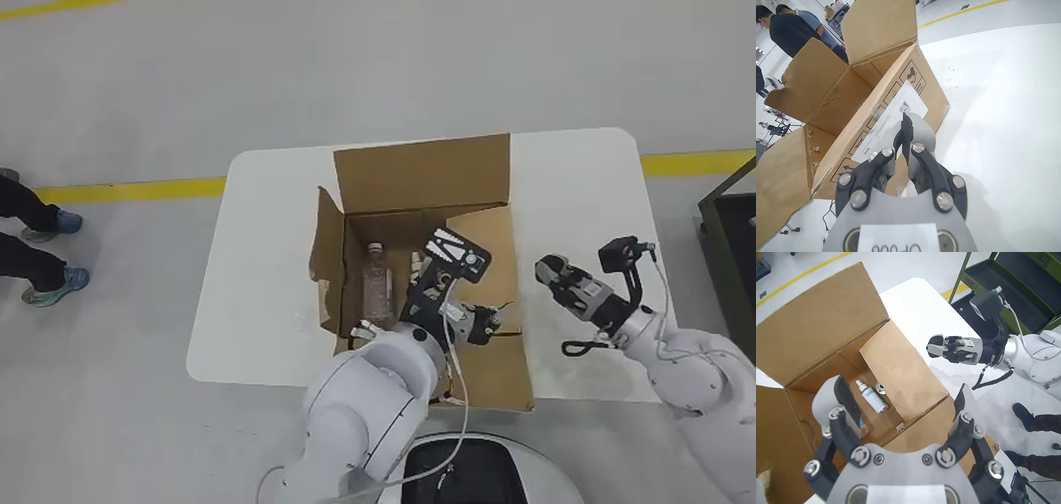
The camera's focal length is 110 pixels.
### From where this photo was taken, how far away is the white spray bottle at (x=872, y=397)? I need it in inches.
The white spray bottle at (x=872, y=397) sits about 14.1 in away.

### From where this photo was taken, how far away is point (x=896, y=336)? I need it in inches.
Point (x=896, y=336) sits about 10.5 in away.

### From where this photo was taken, how far away is point (x=882, y=330)? I need it in inches.
Point (x=882, y=330) sits about 11.0 in away.

### From where this photo was taken, how far away is point (x=863, y=392)? I need it in inches.
Point (x=863, y=392) sits about 14.6 in away.

### From where this photo was taken, how far away is point (x=884, y=324)? I need it in inches.
Point (x=884, y=324) sits about 11.0 in away.

